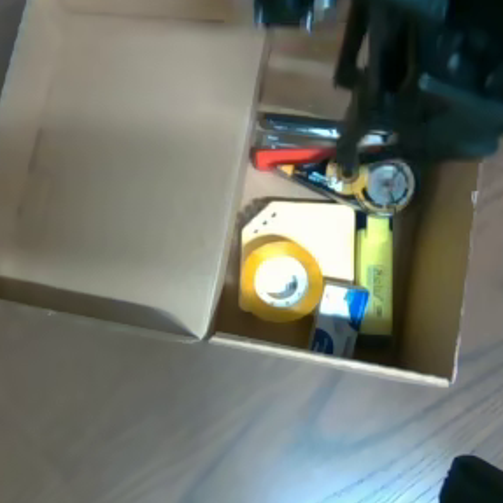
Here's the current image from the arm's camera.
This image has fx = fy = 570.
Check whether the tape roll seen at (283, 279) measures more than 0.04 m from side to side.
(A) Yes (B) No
(A)

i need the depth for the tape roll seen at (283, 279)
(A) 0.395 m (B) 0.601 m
(A)

